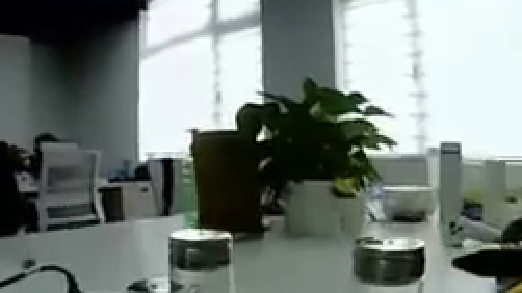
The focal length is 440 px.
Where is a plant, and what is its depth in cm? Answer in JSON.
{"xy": [317, 136], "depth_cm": 98.8}
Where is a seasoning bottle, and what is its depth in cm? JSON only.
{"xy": [387, 264], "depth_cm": 28.0}
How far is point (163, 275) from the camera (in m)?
0.691
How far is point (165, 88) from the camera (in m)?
4.290
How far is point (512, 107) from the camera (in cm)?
195.1
